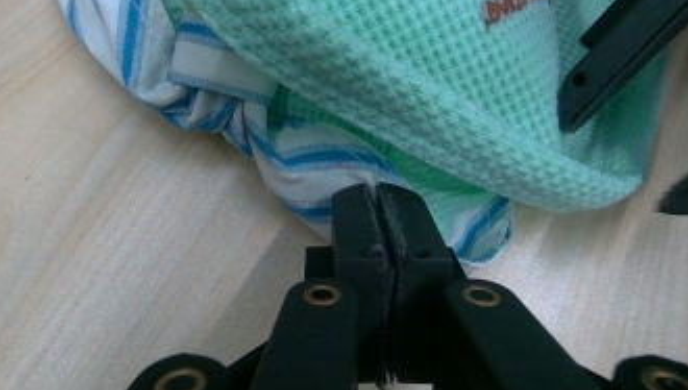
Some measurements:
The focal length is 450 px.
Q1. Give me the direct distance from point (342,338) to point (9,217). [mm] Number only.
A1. 97

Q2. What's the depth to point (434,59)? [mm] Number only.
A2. 91

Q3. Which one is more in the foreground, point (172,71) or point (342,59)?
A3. point (342,59)

